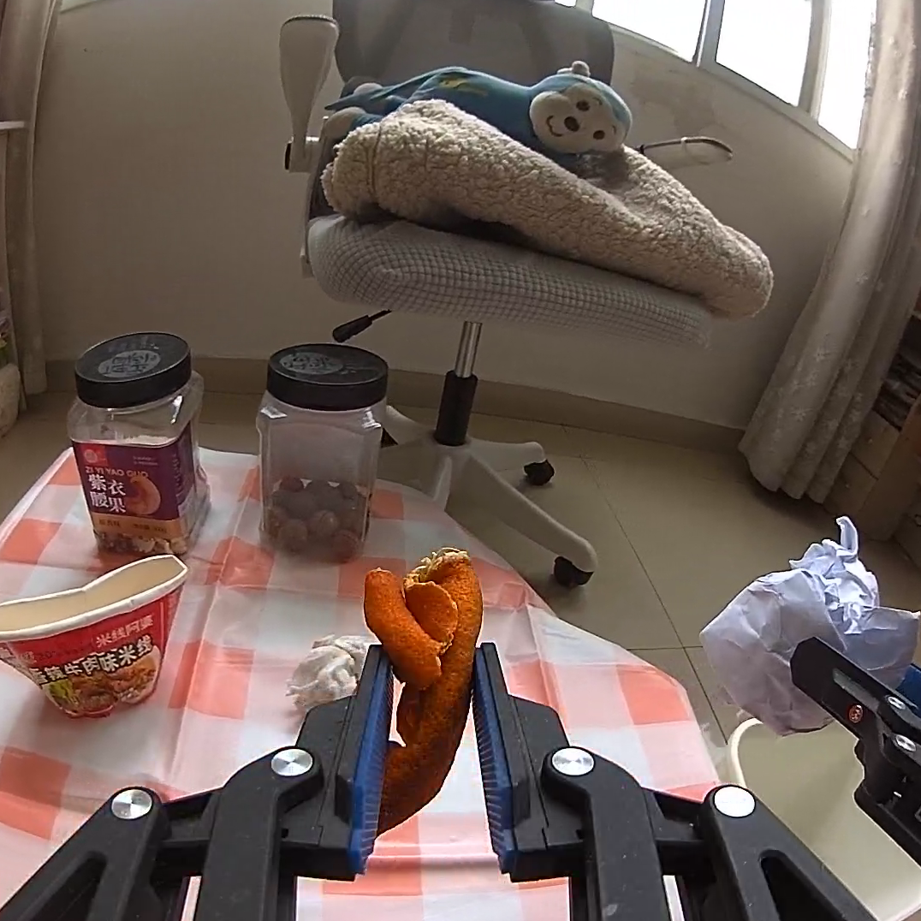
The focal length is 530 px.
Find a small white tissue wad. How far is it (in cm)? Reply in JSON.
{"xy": [328, 671], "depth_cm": 31.5}
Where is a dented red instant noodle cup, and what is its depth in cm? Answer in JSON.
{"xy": [88, 639], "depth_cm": 24.9}
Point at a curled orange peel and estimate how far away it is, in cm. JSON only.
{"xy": [430, 652], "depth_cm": 11.2}
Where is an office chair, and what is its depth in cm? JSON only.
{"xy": [486, 267], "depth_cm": 42.3}
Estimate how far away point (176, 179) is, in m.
0.876
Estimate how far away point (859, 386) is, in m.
1.041
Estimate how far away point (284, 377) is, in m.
0.355
